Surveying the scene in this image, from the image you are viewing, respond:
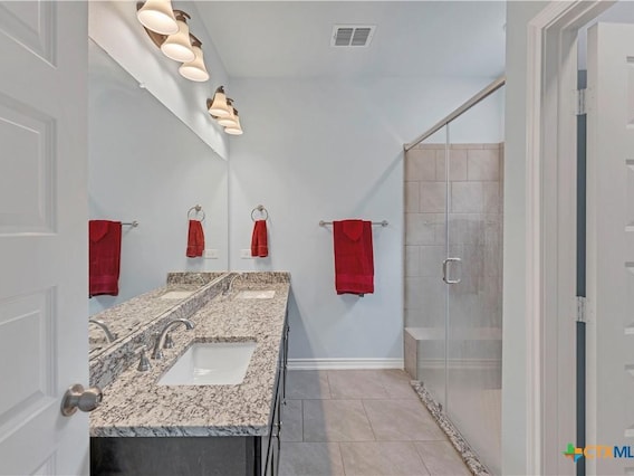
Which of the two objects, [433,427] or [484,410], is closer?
[484,410]

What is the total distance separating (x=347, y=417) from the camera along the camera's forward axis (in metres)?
2.44

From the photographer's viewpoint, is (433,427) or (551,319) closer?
(551,319)

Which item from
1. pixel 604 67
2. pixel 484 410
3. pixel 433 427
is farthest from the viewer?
pixel 433 427

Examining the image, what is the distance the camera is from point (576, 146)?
1318mm

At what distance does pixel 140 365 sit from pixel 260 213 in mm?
2103

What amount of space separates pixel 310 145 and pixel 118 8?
2018 mm

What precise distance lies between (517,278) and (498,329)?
552mm

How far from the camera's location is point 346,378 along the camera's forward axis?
3084mm

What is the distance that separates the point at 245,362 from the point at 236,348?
0.08m

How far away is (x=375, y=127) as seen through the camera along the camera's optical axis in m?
3.26

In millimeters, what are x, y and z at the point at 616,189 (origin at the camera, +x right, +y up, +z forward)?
(1023, 166, 1290)

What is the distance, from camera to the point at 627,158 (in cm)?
130

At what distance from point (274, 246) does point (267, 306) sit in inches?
41.9

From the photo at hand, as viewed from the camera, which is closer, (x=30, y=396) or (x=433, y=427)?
(x=30, y=396)

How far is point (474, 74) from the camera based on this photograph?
126 inches

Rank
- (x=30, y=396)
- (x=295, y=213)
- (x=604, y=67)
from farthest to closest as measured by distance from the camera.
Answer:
(x=295, y=213) > (x=604, y=67) > (x=30, y=396)

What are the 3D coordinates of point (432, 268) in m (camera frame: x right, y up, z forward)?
(0.87, -0.23, 2.78)

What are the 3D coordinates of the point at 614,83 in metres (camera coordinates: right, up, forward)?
(1.01, 0.53, 1.28)

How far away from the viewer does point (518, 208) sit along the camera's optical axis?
4.70 ft

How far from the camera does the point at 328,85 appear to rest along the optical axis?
10.6 ft

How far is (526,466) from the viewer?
1.36 m

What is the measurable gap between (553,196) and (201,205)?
196 centimetres
